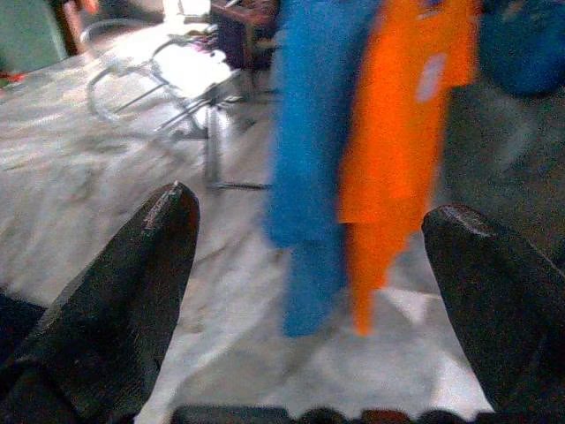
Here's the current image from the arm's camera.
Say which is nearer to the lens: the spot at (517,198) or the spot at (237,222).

spot at (517,198)

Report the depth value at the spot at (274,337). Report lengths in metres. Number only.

0.821

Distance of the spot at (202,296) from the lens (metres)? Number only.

0.894

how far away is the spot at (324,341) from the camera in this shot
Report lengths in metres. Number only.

0.815

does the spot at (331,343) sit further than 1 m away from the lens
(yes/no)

No.

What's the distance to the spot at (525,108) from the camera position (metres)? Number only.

0.784

